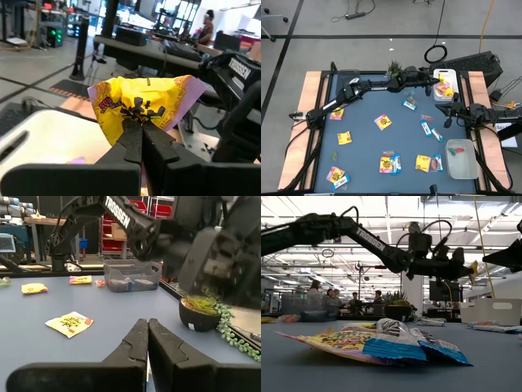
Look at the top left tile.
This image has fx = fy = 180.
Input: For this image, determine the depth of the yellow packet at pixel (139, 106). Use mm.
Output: Somewhere near 99 millimetres.
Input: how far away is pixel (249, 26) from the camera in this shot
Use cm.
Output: I'd say 367.6 centimetres.
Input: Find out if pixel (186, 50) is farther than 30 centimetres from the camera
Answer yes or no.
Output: Yes.
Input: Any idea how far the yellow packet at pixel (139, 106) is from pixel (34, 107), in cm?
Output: My estimate is 91.0 centimetres.
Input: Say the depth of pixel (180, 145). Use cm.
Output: It's about 7.2 centimetres away.
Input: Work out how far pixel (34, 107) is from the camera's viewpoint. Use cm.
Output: It's roughly 86.4 centimetres from the lens.
